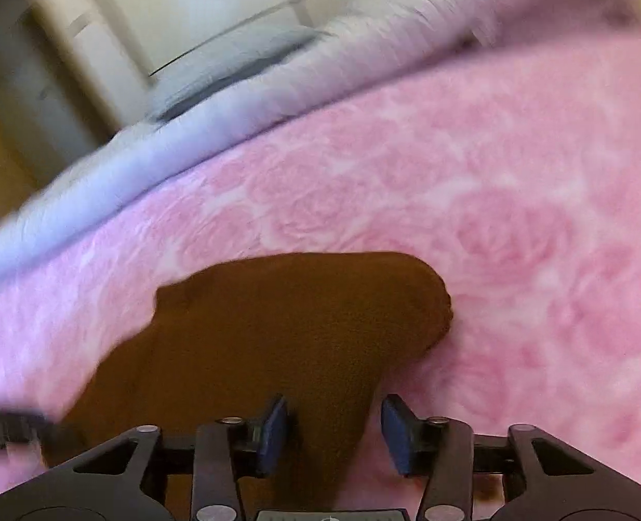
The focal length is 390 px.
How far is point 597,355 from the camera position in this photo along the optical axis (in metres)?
0.160

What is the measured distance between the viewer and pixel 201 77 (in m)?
0.663

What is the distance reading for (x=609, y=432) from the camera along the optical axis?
128 millimetres

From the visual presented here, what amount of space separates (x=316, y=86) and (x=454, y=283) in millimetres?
445

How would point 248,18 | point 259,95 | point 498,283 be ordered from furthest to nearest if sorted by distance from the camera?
point 248,18 > point 259,95 > point 498,283

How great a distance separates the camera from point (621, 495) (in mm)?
43

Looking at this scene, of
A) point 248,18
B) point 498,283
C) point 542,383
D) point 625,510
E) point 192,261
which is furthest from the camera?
point 248,18

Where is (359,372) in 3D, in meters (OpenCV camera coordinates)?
(0.018, 0.051, 0.170)

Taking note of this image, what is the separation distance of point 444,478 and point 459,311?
167 millimetres

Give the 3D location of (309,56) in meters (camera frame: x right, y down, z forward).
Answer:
(-0.020, -0.327, 0.555)

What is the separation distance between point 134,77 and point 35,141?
56.47 inches

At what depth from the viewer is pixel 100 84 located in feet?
5.586

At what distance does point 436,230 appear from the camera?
283 mm

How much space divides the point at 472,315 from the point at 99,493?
208 mm

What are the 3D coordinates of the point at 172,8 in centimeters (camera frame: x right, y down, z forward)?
(-73.0, -127.2, 150.6)

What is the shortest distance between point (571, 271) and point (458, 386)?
10.9 cm

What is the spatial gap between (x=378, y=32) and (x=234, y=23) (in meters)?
1.451

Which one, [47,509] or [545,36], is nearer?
[47,509]

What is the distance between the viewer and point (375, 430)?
0.570 feet

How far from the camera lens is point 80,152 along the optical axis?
2.748m

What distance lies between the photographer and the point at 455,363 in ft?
0.633

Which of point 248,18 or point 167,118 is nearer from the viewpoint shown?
point 167,118
